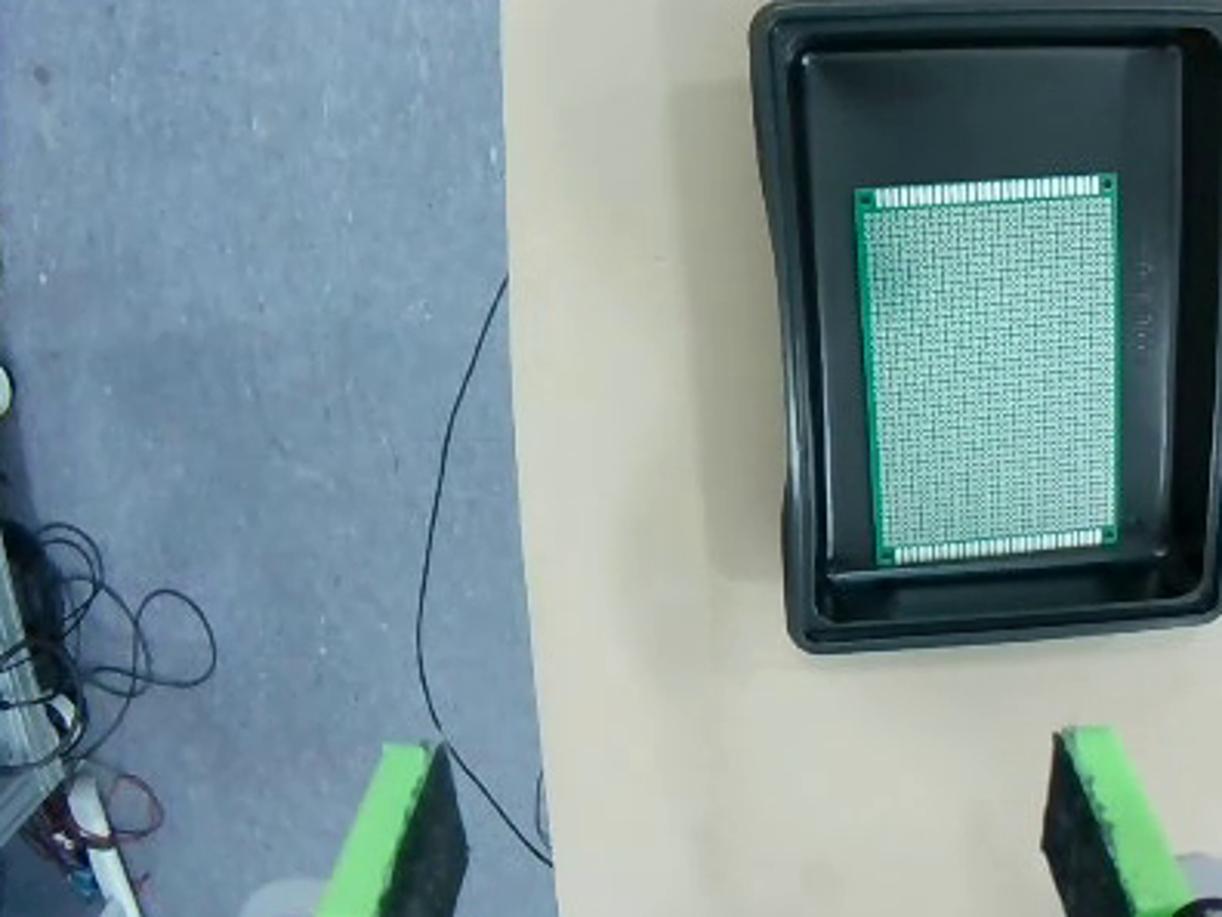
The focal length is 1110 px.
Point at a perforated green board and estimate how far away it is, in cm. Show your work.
Pixel: (989, 276)
Opposite edges: (865, 377), (1117, 363)
Size in the image = sqrt((1117 - 865)**2 + (377 - 363)**2) = 252 px
Physical size ~ 7.9 cm
Distance from the camera = focal length * physical size / size in the image = 1110 * 7.9 / 252 = 34.8 cm
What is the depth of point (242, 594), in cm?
133.9
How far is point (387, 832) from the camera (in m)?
0.119
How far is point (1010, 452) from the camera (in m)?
0.341
